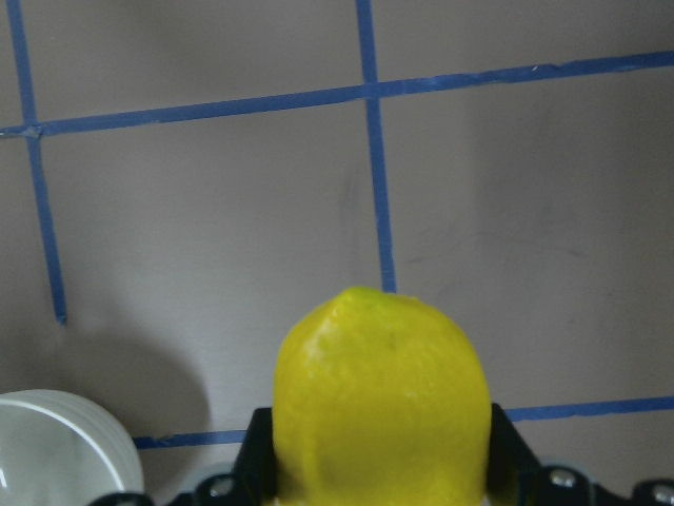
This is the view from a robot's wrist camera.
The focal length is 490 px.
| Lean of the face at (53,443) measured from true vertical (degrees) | 89 degrees |
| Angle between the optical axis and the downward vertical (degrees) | 8 degrees |
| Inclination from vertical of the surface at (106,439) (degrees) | 11 degrees |
